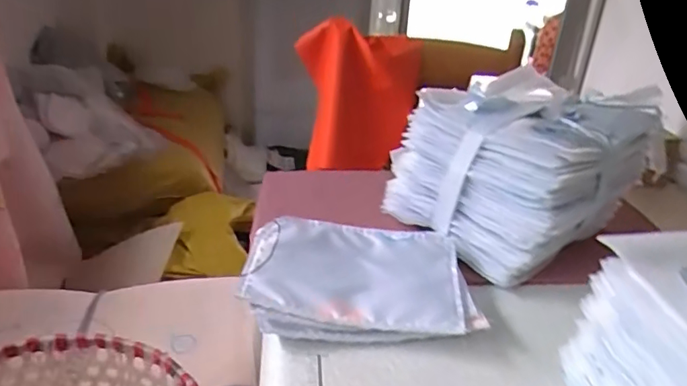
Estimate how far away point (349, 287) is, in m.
0.500
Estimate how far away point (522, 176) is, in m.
0.556
